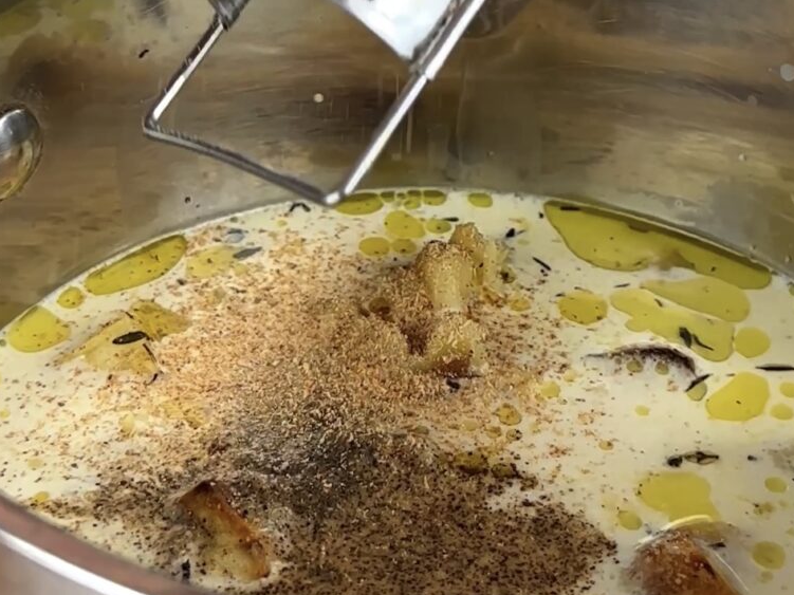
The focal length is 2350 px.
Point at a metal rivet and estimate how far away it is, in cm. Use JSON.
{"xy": [6, 153], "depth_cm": 32.6}
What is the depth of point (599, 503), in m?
0.307
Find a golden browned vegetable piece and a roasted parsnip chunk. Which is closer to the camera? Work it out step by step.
Golden browned vegetable piece: at (441, 301), depth ≈ 33.1 cm
Roasted parsnip chunk: at (687, 576), depth ≈ 28.9 cm
Comparison: 28.9 < 33.1
Closer: roasted parsnip chunk
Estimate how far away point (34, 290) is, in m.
0.340
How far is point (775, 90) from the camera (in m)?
0.345
